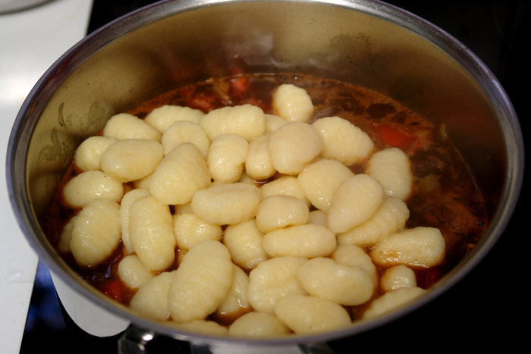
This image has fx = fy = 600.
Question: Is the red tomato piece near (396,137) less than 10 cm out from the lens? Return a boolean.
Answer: false

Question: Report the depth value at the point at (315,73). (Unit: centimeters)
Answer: 28.5

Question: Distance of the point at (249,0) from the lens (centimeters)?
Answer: 25.5

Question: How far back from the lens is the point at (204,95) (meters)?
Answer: 0.280

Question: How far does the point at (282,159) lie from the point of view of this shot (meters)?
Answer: 0.218

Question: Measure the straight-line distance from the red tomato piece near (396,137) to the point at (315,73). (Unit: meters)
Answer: 0.052

